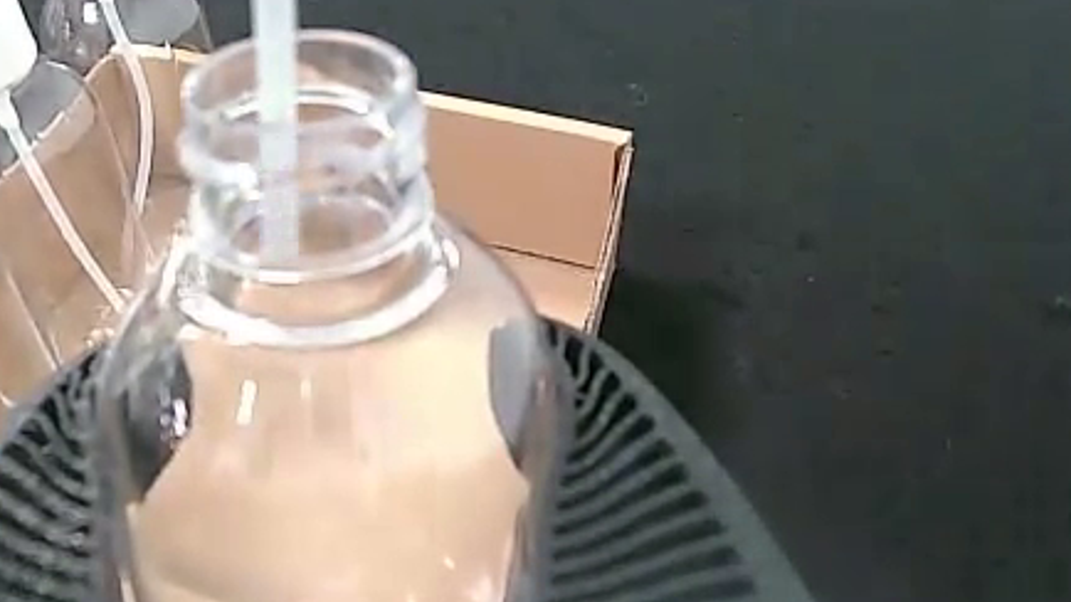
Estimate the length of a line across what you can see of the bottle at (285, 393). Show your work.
True size ~ 4.5 cm
Endpoints: (99, 393), (561, 393)
Size in pixels = 561 - 99 = 462 px
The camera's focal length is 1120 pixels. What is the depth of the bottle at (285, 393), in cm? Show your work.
Distance = focal length * true size / size in pixels = 1120 * 4.5 / 462 = 10.9 cm
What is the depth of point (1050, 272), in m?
0.291
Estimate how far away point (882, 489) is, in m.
0.255
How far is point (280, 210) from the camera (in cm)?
9.7
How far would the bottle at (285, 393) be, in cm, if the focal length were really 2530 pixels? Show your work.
Distance = focal length * true size / size in pixels = 2530 * 4.5 / 462 = 24.6 cm
